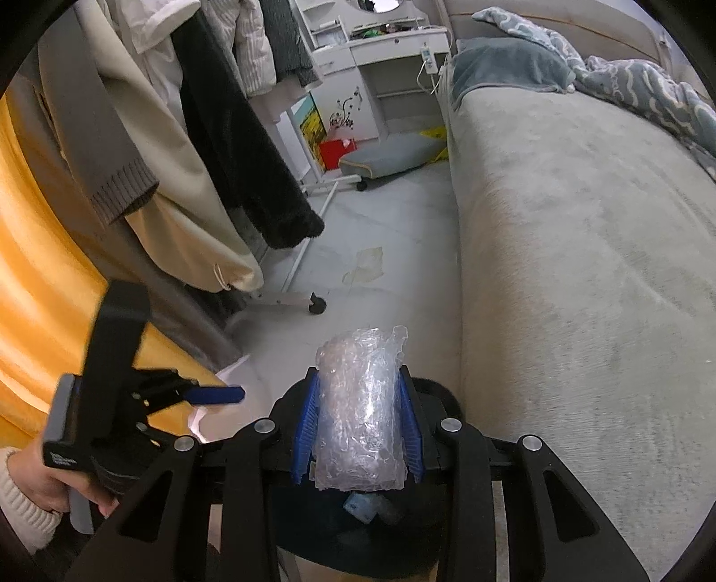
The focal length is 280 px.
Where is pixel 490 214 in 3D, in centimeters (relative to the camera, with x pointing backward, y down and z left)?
(-26.4, -9.5, -14.5)

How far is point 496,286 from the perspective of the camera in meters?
0.214

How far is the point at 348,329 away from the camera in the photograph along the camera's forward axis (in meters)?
0.711

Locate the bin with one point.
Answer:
(439, 398)

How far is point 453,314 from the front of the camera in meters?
0.643

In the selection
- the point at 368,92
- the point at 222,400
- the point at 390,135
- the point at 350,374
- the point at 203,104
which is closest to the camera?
the point at 350,374

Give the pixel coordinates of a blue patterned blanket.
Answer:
[648, 89]

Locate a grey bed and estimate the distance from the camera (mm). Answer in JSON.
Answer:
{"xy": [581, 233], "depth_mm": 157}

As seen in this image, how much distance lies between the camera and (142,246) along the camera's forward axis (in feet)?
1.348

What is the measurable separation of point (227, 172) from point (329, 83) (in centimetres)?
117.1

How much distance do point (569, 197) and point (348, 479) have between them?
10.78 inches

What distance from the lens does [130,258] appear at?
1.313 ft

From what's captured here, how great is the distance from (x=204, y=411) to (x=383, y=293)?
64.2 centimetres

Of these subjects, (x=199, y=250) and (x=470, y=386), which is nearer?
(x=470, y=386)

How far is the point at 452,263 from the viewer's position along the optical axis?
742mm

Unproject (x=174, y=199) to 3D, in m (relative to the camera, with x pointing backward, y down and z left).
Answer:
(-0.329, -0.155, 0.278)

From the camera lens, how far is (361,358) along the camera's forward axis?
0.104 meters

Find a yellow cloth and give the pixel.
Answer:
(40, 277)

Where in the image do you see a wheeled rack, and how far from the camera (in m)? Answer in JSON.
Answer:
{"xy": [286, 299], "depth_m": 0.764}

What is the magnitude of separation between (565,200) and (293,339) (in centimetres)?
69.5

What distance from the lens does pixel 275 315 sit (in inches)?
32.14
